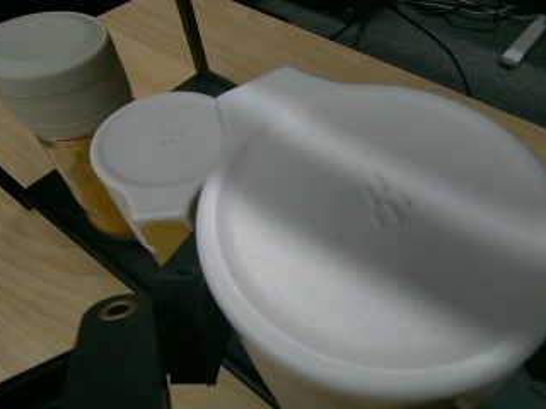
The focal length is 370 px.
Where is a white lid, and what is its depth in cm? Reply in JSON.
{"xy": [157, 140], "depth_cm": 14.8}
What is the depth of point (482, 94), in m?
1.376
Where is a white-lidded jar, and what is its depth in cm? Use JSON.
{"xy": [45, 58], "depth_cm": 16.1}
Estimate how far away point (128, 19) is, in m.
0.465
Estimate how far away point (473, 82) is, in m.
1.419
